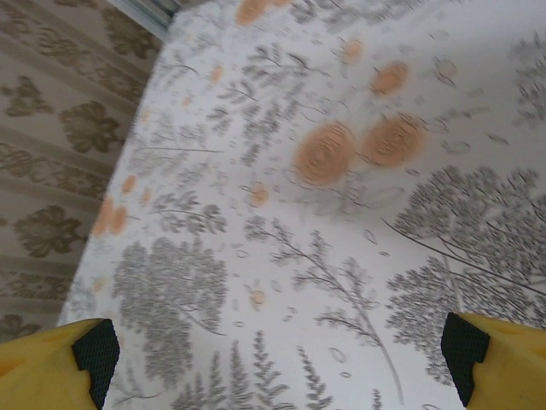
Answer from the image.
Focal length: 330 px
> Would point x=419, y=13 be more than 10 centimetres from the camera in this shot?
yes
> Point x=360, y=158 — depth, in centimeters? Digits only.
18.3
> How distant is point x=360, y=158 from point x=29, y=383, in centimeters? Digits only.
16.4
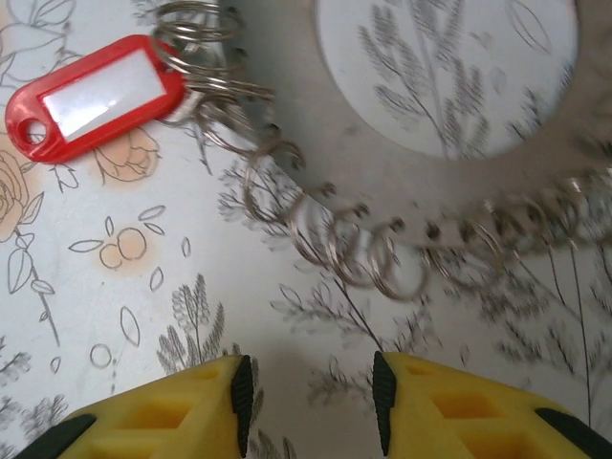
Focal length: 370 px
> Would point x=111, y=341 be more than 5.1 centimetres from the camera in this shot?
yes
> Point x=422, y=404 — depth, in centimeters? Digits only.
6.5
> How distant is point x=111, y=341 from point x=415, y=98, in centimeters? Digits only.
11.3
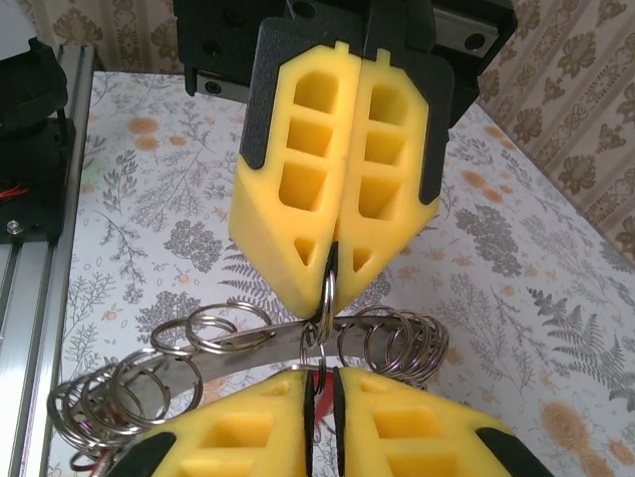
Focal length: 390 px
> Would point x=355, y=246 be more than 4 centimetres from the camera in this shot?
yes
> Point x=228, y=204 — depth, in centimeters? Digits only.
47.1
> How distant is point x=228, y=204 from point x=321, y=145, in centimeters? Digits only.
38.9
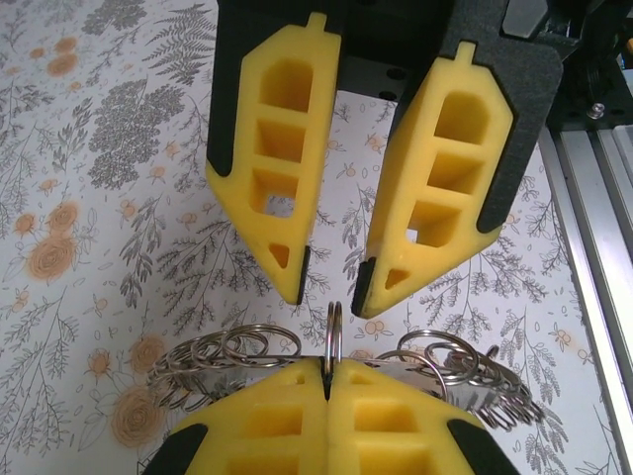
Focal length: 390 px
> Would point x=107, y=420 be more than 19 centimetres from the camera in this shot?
yes
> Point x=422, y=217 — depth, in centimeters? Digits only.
9.5
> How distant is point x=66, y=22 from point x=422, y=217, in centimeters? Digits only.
63.9
